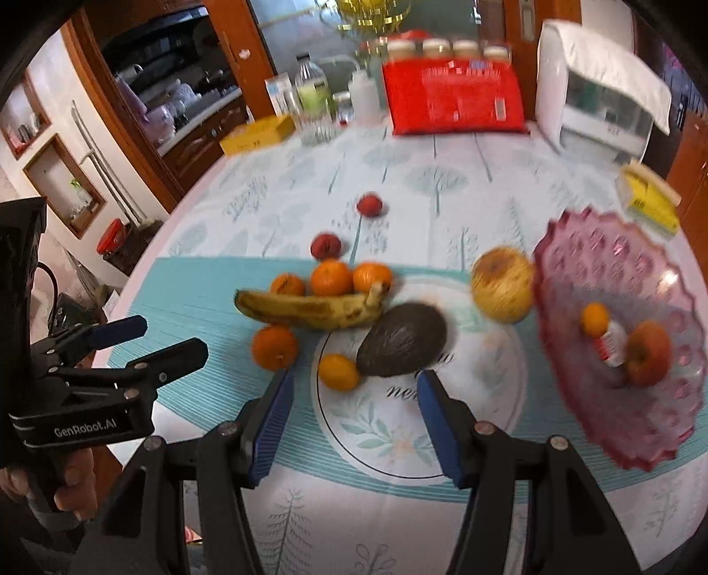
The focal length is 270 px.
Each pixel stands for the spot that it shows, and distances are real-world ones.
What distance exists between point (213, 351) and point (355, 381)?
181 millimetres

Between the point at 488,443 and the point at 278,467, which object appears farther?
the point at 278,467

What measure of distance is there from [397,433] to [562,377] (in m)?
0.141

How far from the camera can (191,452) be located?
66 mm

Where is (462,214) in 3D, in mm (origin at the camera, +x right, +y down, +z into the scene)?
(140, -118, 320)

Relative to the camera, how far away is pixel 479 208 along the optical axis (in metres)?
0.320

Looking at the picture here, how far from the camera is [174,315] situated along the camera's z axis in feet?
1.092

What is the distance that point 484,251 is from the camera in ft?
0.937

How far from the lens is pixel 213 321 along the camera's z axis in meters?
0.311

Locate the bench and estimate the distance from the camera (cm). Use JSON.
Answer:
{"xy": [275, 195], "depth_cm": 42.1}

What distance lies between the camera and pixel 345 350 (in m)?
0.259

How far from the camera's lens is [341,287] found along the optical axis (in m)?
0.265

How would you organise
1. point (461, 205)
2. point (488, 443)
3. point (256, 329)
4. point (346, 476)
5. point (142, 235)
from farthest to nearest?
point (142, 235) → point (461, 205) → point (256, 329) → point (346, 476) → point (488, 443)

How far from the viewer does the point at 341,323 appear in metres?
0.243

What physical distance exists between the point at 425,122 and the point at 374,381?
45.6cm

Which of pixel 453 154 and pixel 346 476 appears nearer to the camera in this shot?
pixel 346 476

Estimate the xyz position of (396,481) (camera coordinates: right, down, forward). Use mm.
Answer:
(35, 149, 189)

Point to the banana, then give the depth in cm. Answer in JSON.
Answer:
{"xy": [310, 308], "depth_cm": 24.9}

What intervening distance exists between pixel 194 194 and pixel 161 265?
0.216m
